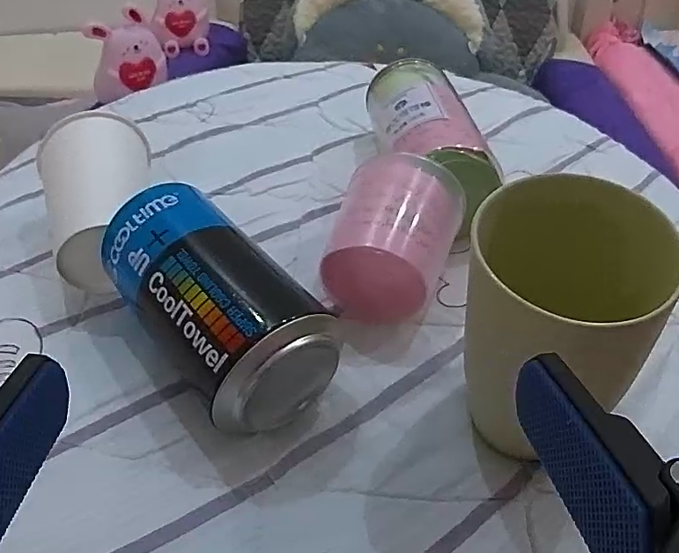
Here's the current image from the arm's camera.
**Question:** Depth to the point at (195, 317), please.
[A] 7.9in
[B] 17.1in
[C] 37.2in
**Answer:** [A]

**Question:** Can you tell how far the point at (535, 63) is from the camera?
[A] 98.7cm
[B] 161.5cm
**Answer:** [A]

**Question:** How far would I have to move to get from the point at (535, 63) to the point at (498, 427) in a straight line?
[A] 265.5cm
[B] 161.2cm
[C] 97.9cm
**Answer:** [C]

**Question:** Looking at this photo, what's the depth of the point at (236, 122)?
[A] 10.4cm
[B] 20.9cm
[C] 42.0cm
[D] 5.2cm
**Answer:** [C]

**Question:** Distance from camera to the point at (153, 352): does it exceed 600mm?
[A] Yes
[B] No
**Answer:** [B]

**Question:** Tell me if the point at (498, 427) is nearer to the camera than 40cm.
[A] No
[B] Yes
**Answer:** [B]

